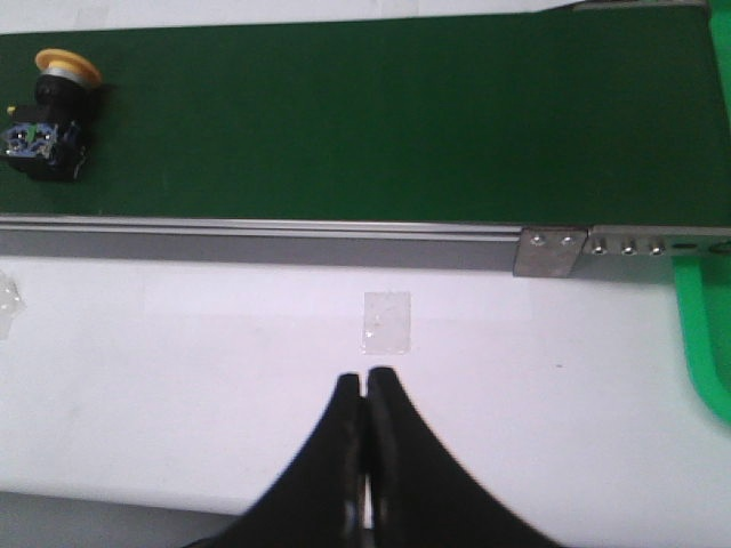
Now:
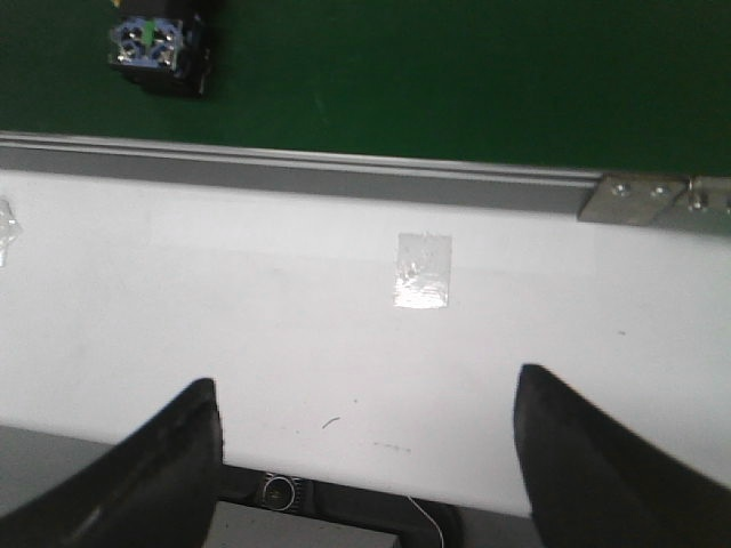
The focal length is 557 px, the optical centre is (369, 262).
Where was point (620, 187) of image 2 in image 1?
[537, 238]
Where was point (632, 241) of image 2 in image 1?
[559, 290]
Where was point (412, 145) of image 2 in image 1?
[371, 211]
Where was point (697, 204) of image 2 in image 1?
[598, 248]
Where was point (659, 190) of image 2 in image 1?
[567, 238]
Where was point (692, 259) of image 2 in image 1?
[610, 302]
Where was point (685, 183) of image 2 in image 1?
[586, 231]
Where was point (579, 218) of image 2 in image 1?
[515, 273]
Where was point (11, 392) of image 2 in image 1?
[6, 455]
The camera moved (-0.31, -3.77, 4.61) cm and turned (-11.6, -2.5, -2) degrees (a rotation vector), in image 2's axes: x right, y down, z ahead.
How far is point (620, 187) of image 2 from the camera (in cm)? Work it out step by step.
Match in image 1: (537, 238)
Lens distortion: small
Corrected for the turn = (537, 238) rotated by (11.6, 2.5, 2) degrees = (572, 128)
Disparity in y = 128 - 187 = -59 px
Pixels from centre = 128 - 262 = -134 px
Depth = (focal length × move down - pixels from centre × move ahead) / disparity = (557 × (-3.77) - (-134) × 4.61) / (-59) = (-2099.89 - (-617.74)) / (-59) = -1482.15 / (-59) = 25.1 cm
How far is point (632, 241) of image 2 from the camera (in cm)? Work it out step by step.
Match in image 1: (559, 290)
Lens distortion: small
Corrected for the turn = (559, 290) rotated by (11.6, 2.5, 2) degrees = (589, 183)
Disparity in y = 183 - 241 = -58 px
Pixels from centre = 183 - 262 = -79 px
Depth = (focal length × move down - pixels from centre × move ahead) / disparity = (557 × (-3.77) - (-79) × 4.61) / (-58) = (-2099.89 - (-364.19)) / (-58) = -1735.7 / (-58) = 29.9 cm
